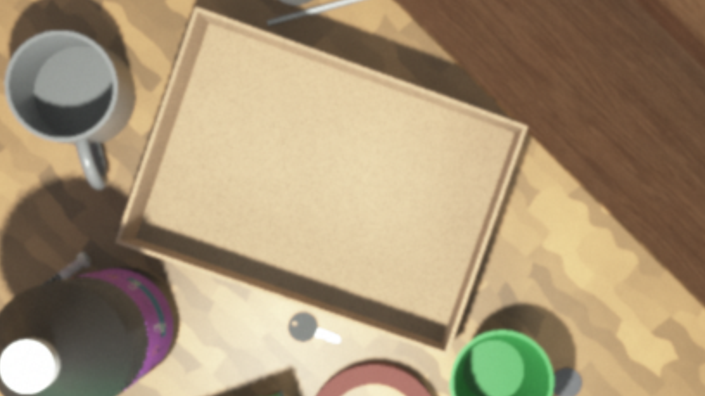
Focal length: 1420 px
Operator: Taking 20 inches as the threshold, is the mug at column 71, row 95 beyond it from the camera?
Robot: Yes
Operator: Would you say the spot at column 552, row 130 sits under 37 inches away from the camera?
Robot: No
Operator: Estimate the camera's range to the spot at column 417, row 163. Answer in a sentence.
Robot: It's roughly 45 inches from the lens.
